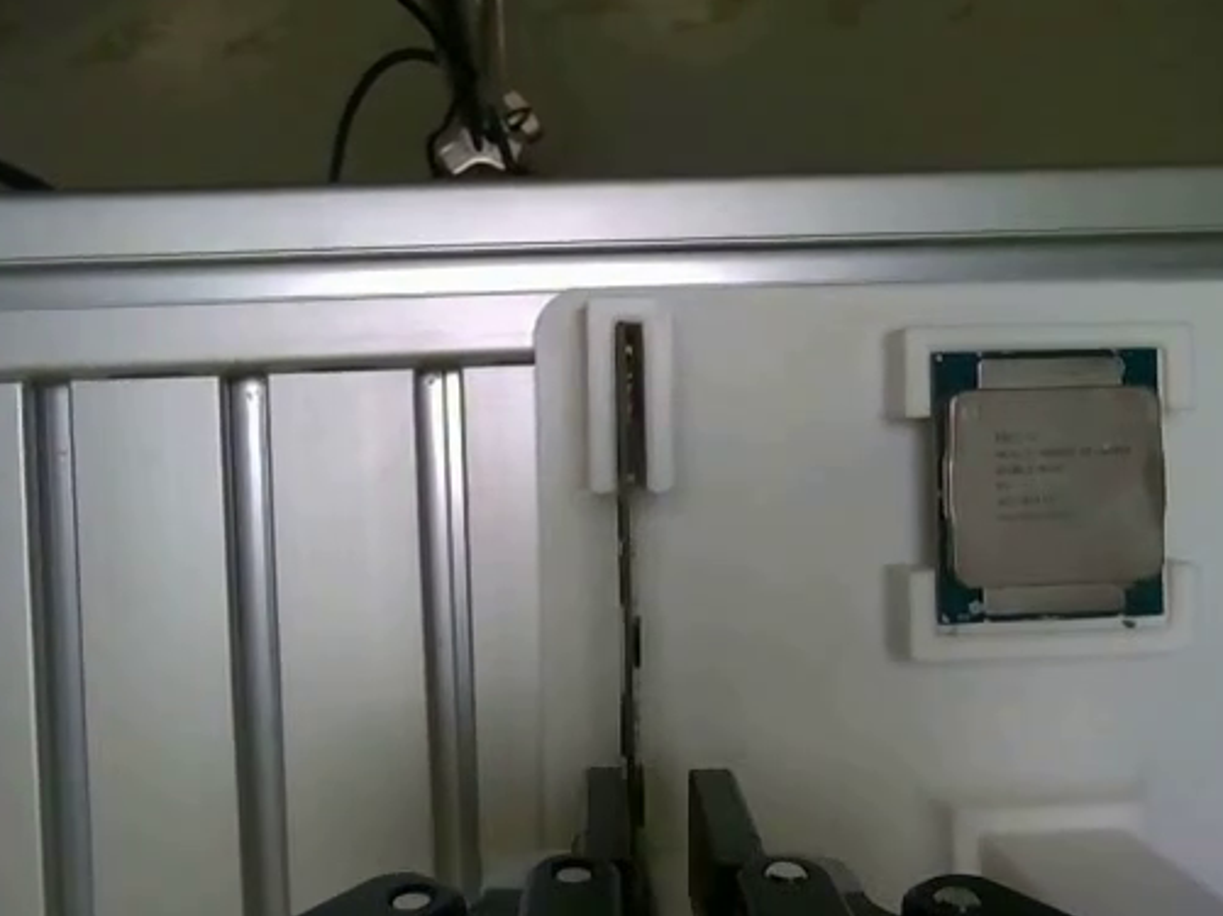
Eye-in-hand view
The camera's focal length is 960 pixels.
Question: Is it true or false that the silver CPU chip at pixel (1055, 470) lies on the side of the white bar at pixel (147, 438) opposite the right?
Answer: false

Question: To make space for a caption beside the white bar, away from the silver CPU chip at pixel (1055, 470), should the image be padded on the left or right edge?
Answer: left

